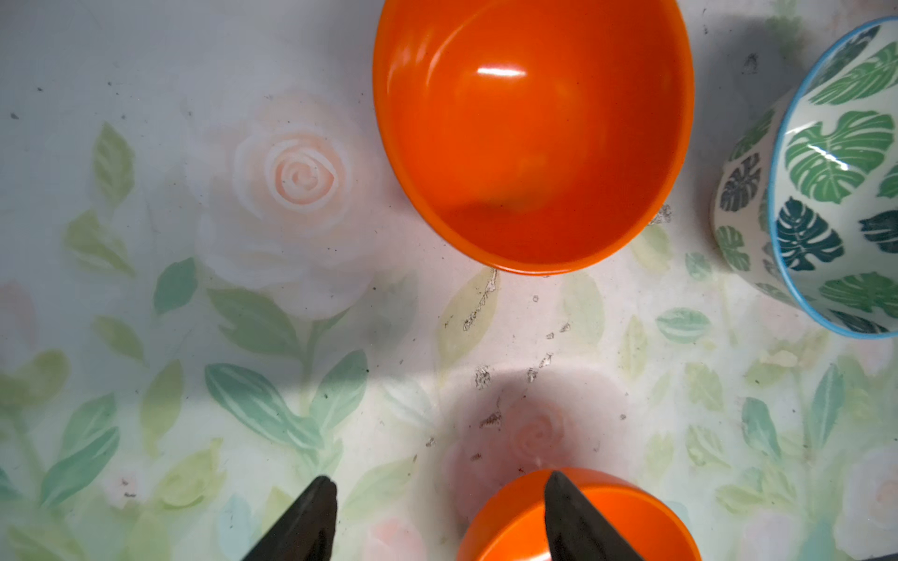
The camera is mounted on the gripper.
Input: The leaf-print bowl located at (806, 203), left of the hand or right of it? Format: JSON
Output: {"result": "right"}
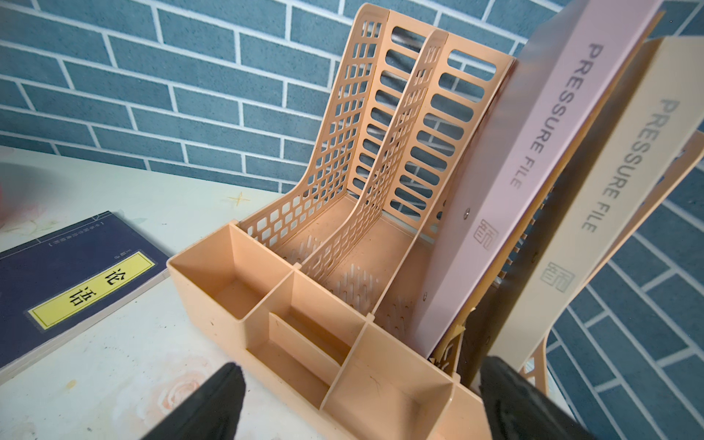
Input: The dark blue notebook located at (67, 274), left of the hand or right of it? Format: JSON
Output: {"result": "left"}
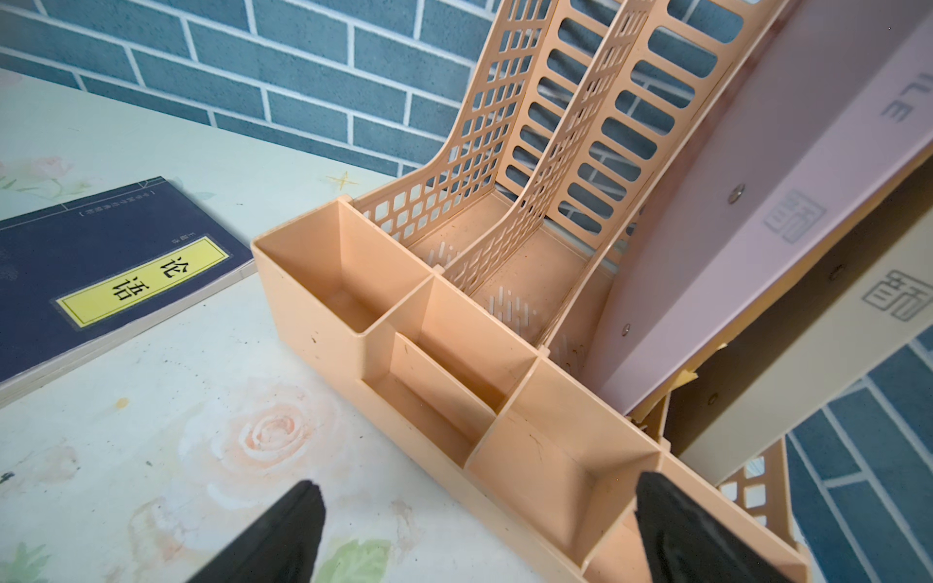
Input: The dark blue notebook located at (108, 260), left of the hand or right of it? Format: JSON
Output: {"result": "left"}
